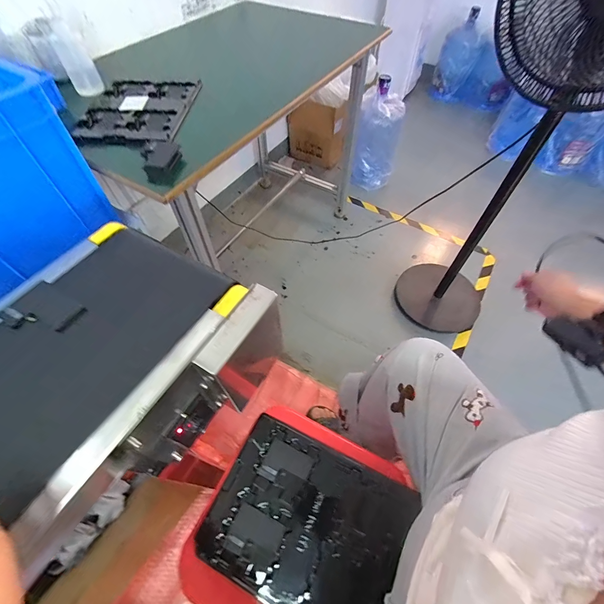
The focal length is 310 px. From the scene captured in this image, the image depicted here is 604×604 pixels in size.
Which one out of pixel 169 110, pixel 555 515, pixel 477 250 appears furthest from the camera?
pixel 477 250

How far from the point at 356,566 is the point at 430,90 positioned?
2535 millimetres

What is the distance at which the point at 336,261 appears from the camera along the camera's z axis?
1514 mm

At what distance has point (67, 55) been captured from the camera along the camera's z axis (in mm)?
683

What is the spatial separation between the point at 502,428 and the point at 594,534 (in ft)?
1.167

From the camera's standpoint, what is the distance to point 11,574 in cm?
20.2

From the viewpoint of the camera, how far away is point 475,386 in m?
0.527

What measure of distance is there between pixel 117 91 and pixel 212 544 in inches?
36.80

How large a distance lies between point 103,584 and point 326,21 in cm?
173.8

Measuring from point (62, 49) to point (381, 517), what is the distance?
1110 millimetres

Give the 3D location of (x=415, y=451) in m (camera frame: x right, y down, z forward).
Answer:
(0.192, 0.254, 0.524)

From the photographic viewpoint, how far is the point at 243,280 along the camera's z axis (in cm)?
137.8

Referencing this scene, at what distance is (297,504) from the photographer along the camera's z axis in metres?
0.484

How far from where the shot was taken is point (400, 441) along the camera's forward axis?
56.4 cm

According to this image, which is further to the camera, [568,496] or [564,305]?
[564,305]

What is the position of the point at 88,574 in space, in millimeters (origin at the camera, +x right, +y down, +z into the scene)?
(-497, 632, 717)

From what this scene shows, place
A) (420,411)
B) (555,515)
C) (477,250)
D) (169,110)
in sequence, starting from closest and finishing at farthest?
(555,515) < (420,411) < (169,110) < (477,250)

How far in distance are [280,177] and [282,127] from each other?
12.31 inches

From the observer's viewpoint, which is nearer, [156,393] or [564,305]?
[156,393]

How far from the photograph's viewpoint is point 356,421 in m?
0.682

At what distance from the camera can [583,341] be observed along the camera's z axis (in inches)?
15.35

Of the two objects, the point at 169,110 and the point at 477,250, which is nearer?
the point at 169,110

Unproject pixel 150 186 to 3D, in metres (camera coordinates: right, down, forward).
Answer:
(-0.288, -0.219, 0.588)
